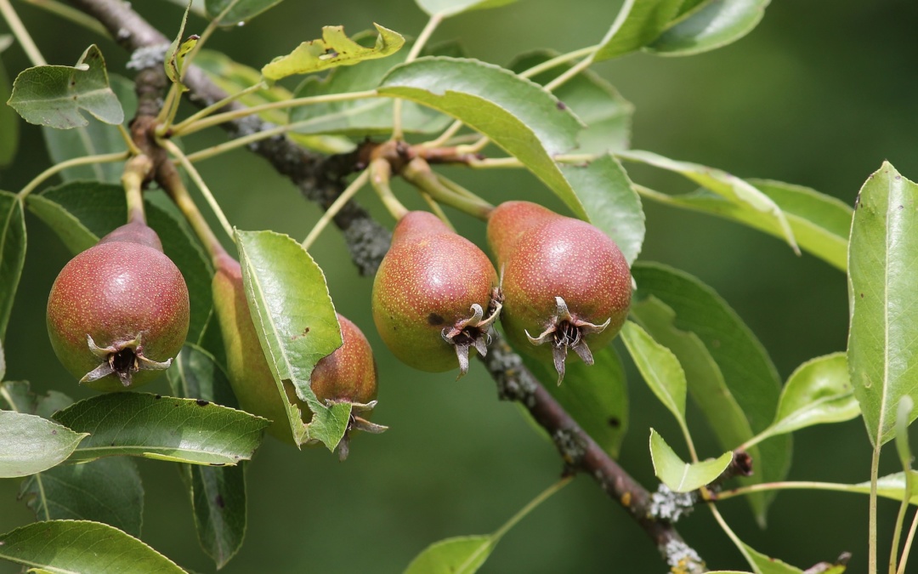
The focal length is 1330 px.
Input: Find the true width of the red-blushed pear @ (558, 282). Use centimetres. A rough figure will do.
Output: 3 centimetres
Input: Let me know the depth of the red-blushed pear @ (558, 282). Use centimetres. A rough figure will do.
Output: 31 centimetres
Input: The pear stem @ (189, 209) length, in centimetres? A rough figure will do.
Output: 3 centimetres
